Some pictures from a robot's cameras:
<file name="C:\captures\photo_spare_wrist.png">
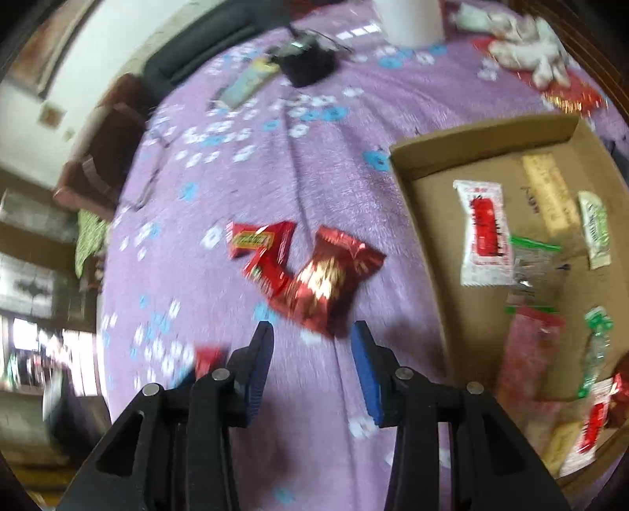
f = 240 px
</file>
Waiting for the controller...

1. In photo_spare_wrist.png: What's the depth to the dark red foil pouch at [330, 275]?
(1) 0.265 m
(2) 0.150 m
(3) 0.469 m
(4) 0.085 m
2
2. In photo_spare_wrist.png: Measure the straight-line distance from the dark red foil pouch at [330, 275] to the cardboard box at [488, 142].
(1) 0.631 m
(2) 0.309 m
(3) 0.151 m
3
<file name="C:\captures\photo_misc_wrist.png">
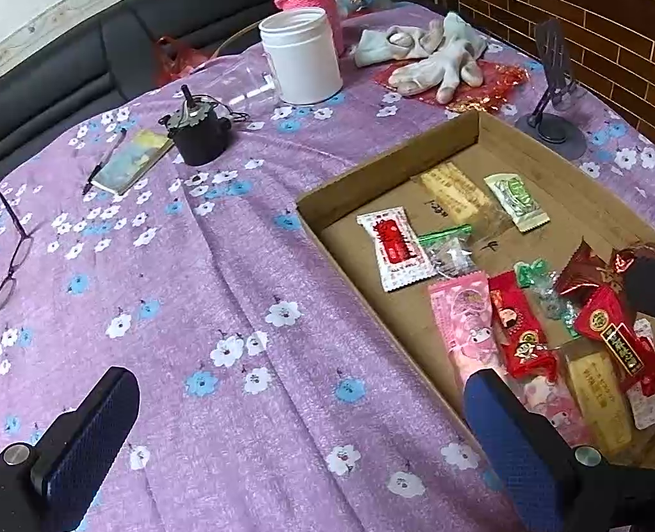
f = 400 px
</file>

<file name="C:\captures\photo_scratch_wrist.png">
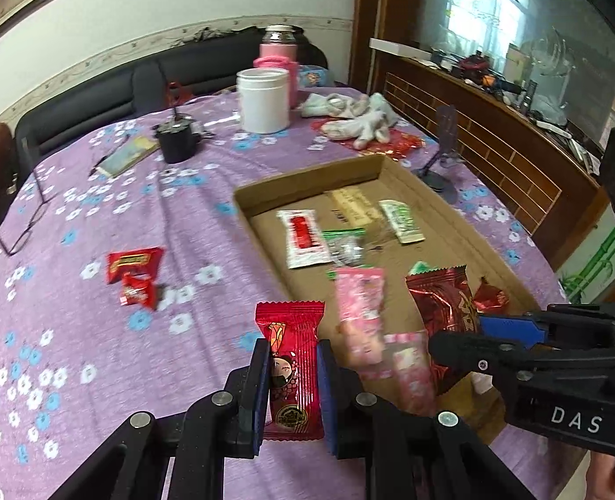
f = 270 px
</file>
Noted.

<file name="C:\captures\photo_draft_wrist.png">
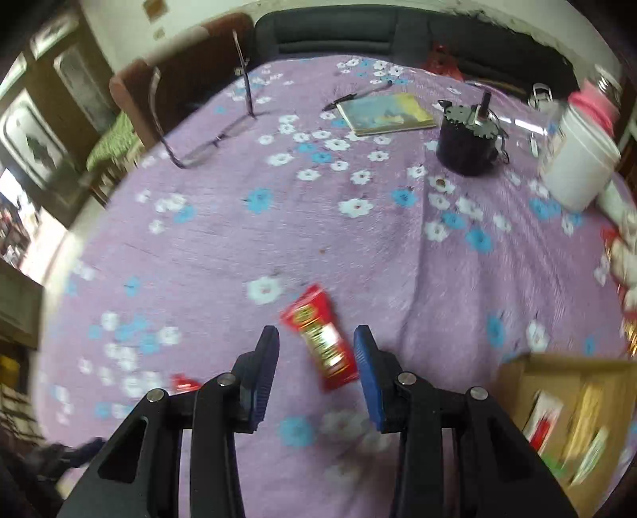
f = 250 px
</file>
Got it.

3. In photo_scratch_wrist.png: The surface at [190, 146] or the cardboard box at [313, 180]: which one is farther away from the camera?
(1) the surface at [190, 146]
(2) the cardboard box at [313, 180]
1
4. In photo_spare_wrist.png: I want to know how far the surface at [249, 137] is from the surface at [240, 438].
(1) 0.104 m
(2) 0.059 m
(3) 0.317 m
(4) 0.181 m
3
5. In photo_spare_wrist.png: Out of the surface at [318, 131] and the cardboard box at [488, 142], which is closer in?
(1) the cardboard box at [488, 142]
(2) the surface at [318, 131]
1
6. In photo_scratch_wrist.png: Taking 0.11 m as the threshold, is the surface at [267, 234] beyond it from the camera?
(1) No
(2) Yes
2
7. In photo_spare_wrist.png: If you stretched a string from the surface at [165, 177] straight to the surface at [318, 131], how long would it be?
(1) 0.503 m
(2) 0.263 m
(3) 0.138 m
2
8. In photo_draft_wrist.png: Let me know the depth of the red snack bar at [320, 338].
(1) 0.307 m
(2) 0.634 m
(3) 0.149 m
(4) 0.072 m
3
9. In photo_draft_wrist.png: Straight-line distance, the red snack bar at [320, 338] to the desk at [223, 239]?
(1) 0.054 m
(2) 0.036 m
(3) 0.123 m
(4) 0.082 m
3
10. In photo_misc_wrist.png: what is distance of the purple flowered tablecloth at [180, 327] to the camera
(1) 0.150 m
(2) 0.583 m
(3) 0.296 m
3
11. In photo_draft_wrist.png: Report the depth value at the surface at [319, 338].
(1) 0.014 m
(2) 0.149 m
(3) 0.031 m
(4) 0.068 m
2
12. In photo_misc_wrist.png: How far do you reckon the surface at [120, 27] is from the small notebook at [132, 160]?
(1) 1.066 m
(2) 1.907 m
1
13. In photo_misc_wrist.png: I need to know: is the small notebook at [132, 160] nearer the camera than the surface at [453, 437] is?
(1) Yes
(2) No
2
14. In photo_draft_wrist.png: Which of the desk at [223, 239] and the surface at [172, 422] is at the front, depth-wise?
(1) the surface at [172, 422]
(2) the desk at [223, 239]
1
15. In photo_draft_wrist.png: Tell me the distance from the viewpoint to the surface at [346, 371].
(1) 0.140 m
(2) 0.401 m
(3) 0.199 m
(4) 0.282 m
1
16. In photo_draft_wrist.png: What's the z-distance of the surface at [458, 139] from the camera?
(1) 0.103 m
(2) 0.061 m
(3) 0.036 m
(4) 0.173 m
4
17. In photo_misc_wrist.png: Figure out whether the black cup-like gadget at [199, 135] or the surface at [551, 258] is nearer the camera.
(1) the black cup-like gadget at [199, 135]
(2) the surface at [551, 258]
2
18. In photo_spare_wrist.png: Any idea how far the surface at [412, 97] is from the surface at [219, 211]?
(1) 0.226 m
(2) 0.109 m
1
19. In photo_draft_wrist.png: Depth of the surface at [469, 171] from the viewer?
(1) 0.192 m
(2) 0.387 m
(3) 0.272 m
1
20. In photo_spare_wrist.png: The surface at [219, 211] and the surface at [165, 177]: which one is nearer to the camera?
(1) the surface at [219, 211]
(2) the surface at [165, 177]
1
